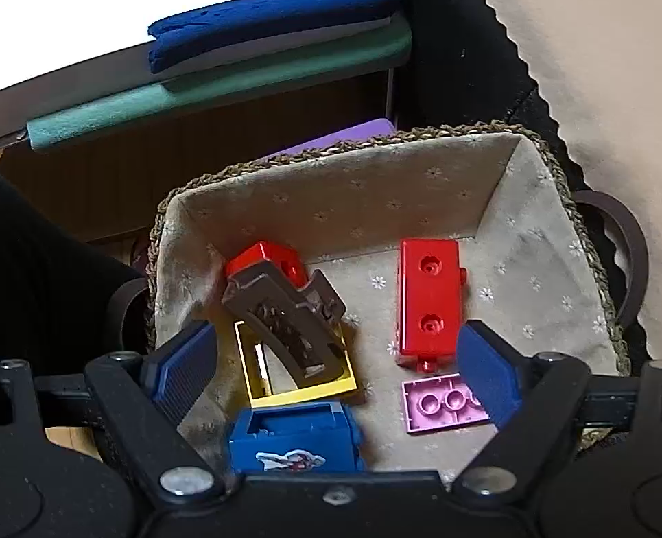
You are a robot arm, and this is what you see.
The spot at (x=355, y=42) is how far from the camera in cm?
Approx. 41.2 centimeters.
Please determine how far apart the spot at (x=619, y=277) and the spot at (x=138, y=410) are. Use cm.
Approx. 24.6 centimeters.
how far past the spot at (x=138, y=410) is the spot at (x=619, y=277), depth-wise
Use cm.
Approx. 16.1 centimeters.
Please tell me whether the spot at (x=328, y=29) or the spot at (x=232, y=190) is farther from the camera.
The spot at (x=328, y=29).
What is the depth value of the spot at (x=381, y=184) in cm?
Approx. 30.0 centimeters.
Between the spot at (x=533, y=109) and the spot at (x=355, y=42), how far is it in cm?
Approx. 18.9 centimeters.
